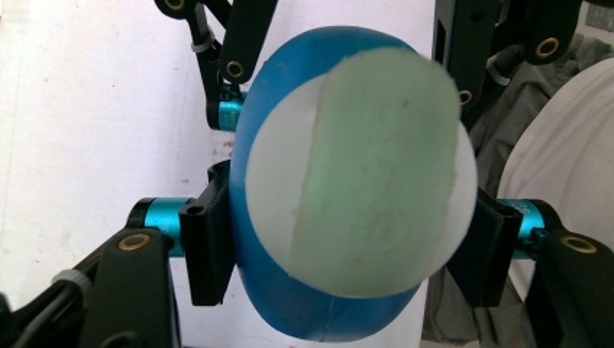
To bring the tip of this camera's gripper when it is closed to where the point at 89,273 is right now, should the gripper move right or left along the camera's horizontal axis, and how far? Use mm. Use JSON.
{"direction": "left", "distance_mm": 58}

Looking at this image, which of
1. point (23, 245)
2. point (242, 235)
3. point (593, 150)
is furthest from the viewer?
point (23, 245)

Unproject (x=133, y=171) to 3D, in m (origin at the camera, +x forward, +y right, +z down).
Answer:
(0.345, -0.191, -0.002)

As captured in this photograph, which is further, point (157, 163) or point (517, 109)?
point (517, 109)

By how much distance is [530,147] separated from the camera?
1.153ft

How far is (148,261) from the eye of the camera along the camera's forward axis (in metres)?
0.07

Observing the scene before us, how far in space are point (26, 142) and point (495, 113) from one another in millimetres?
542

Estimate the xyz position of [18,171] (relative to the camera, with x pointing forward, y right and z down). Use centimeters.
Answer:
(33.9, -31.4, -0.2)

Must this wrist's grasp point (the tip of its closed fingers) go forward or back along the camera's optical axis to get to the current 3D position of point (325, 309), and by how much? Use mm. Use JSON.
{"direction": "back", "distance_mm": 24}

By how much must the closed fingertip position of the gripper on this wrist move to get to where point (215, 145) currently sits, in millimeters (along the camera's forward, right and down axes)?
(237, -112, -39)

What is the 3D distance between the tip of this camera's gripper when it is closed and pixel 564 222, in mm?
298

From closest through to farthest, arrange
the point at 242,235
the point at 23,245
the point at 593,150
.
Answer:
the point at 242,235, the point at 593,150, the point at 23,245

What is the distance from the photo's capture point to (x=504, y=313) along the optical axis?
0.36 meters

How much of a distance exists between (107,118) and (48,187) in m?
0.10

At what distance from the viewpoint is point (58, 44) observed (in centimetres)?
34.0

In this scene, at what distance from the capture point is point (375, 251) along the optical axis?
62mm

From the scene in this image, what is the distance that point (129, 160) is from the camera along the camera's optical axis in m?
0.34

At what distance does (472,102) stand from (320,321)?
8.3 centimetres

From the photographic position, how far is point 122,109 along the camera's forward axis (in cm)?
34.5

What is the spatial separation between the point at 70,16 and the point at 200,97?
16.6cm

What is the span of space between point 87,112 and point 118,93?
39mm

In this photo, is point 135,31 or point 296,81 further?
point 135,31

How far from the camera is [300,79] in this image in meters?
0.09

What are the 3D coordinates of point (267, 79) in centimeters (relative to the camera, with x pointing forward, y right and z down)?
(9.4, -1.2, -2.8)

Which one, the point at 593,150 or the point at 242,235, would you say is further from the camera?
the point at 593,150

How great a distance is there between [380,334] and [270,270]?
1.100ft

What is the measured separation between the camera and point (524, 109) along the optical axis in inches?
14.75
